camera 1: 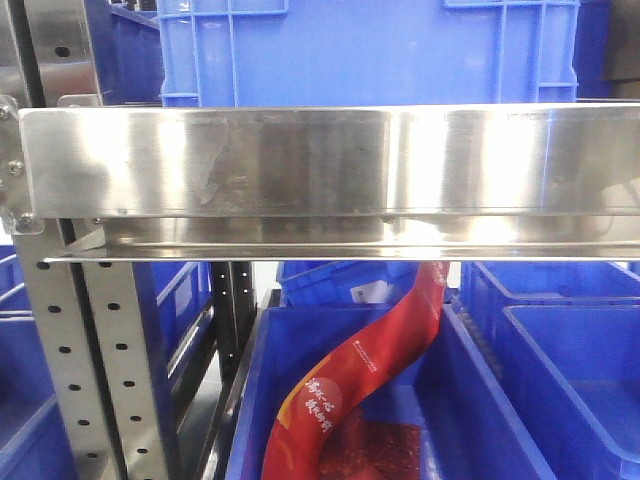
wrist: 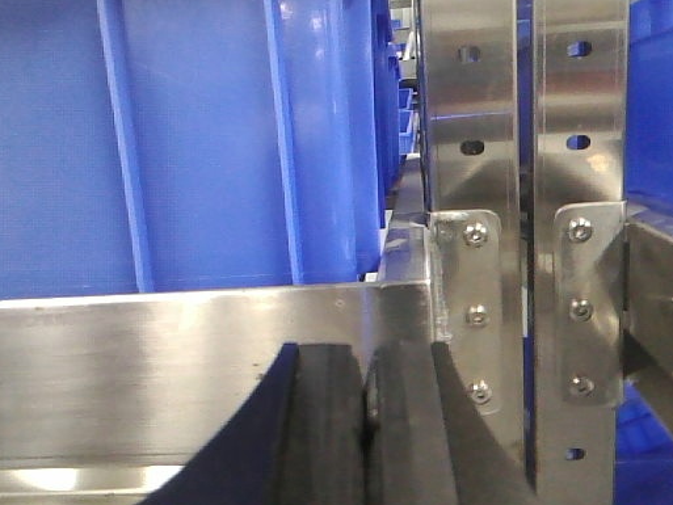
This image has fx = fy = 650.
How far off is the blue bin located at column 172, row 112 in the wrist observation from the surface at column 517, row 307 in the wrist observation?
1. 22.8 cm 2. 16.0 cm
1.
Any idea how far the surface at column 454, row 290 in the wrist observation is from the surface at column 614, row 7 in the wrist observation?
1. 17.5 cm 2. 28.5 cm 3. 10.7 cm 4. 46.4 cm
1.
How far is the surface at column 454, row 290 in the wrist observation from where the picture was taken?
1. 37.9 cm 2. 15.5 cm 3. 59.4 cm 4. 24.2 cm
1.
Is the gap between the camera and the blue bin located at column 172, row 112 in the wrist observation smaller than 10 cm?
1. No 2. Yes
1.
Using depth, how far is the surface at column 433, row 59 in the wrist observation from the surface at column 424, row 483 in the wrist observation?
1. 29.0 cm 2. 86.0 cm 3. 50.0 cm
1.
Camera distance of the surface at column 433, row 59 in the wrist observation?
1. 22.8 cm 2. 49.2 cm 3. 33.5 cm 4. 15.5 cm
3.
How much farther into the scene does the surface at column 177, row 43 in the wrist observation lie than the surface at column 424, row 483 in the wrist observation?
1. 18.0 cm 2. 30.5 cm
1.
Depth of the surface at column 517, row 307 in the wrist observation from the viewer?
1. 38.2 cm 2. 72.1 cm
1.
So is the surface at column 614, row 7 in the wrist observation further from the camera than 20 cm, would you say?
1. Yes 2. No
1.
